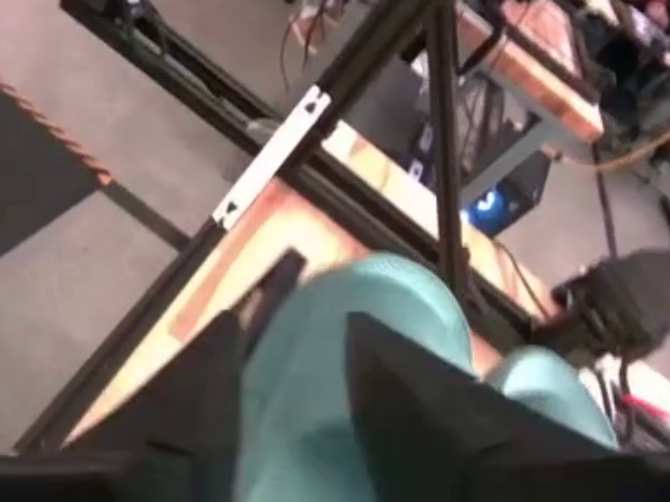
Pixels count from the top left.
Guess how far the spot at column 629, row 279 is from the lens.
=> The distance from the camera to the spot at column 629, row 279 is 2 feet.
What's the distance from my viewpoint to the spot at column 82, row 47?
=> The distance between the lens and the spot at column 82, row 47 is 6 feet.
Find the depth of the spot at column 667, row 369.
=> The camera is separated from the spot at column 667, row 369 by 10 feet.
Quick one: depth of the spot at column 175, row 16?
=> The estimated depth of the spot at column 175, row 16 from the camera is 7 feet.
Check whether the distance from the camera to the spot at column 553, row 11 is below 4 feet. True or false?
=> false
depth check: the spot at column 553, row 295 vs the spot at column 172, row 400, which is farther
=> For the spot at column 553, row 295 versus the spot at column 172, row 400, the deeper object is the spot at column 553, row 295.
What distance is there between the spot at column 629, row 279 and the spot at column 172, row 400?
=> Measured in 3D, the distance from the spot at column 629, row 279 to the spot at column 172, row 400 is 2 feet.
